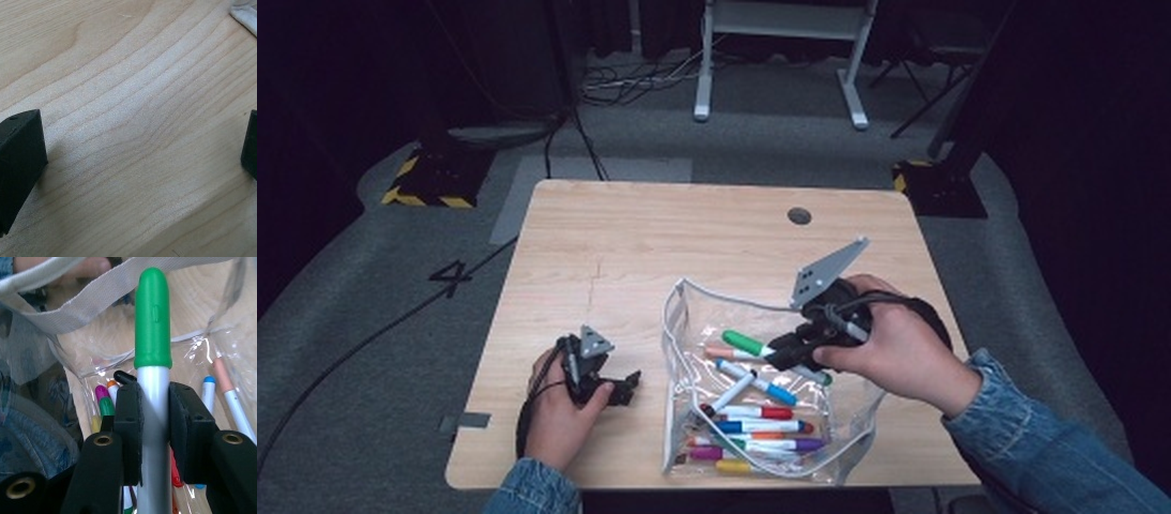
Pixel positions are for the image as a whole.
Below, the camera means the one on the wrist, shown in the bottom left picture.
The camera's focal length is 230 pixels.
**How far is the green-capped marker at pixel column 153, row 321 from where the picture was taken?
1: 324mm
2: 193mm
3: 115mm
4: 544mm**
3

**How far is the point at column 243, row 402 from where the picture was taken?
1: 545mm
2: 292mm**
2

**How far is the point at column 95, row 390 from where the picture was taken?
1: 314mm
2: 162mm**
1

**How far is the point at column 29, row 303 from where the picture was taken?
1: 83mm
2: 163mm**
2

**How far is the point at column 146, row 302 from where the picture was taken?
1: 119mm
2: 57mm
3: 247mm**
1

**How far is the point at column 151, row 493 from where the picture was taken?
1: 93mm
2: 57mm**
1

